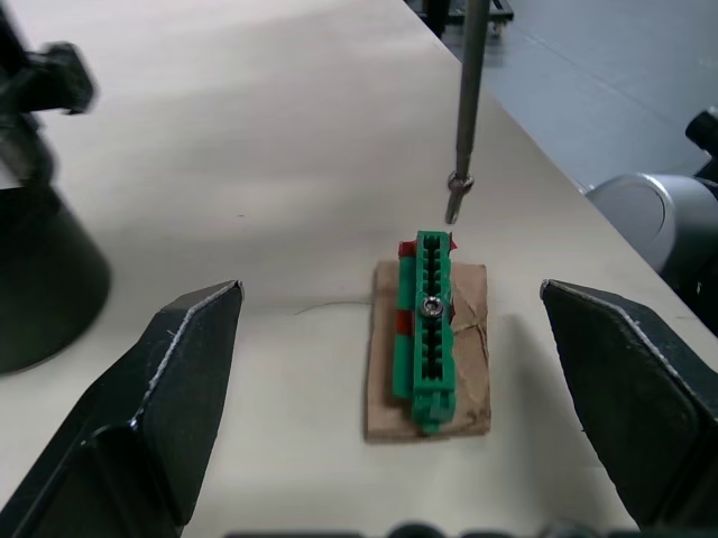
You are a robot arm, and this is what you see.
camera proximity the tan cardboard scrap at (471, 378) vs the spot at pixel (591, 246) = tan cardboard scrap at (471, 378)
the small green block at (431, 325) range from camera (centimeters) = 9.9
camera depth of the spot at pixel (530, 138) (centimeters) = 16.5
